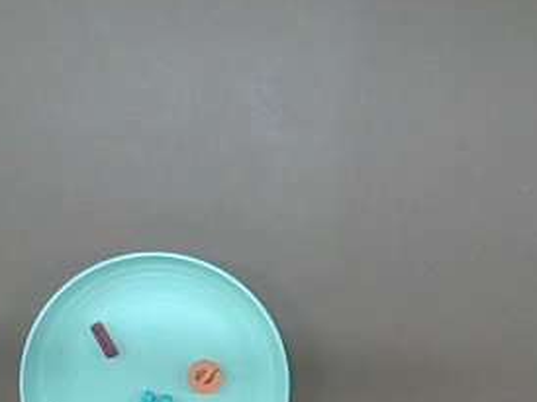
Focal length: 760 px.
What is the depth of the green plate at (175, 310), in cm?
55.9
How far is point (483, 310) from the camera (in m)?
0.588
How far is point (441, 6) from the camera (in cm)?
56.8
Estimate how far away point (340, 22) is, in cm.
56.6
